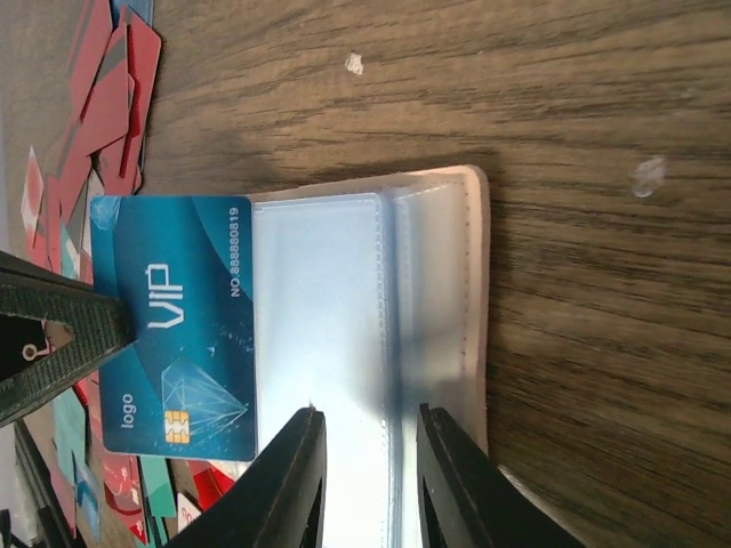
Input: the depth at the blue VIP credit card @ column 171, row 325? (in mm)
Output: 140 mm
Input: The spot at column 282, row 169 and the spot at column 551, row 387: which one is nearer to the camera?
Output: The spot at column 551, row 387
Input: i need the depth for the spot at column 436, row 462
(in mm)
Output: 74 mm
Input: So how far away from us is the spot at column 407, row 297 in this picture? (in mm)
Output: 97 mm
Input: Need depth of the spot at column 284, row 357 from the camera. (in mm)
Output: 128 mm
